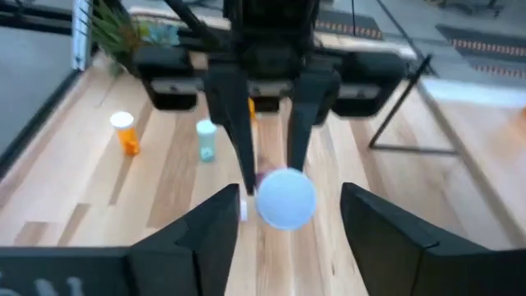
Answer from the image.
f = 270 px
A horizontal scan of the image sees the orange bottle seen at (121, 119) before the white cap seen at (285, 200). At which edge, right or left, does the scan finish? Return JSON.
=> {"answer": "right"}
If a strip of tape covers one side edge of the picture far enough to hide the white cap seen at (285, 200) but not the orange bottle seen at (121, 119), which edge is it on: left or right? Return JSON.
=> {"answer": "right"}
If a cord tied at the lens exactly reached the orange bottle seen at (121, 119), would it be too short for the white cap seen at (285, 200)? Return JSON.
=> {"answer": "no"}
